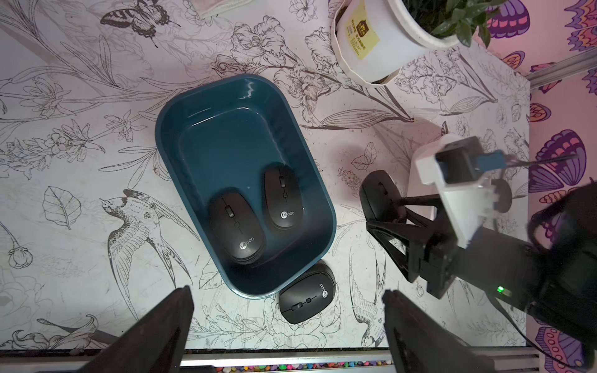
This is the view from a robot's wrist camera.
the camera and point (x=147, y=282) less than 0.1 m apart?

no

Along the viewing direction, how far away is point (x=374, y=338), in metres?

0.376 m

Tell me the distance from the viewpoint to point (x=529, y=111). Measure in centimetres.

63.3 cm

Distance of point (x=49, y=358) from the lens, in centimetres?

22.8 cm

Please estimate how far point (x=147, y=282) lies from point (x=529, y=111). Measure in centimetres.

103.1 cm

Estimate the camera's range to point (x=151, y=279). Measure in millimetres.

267 mm

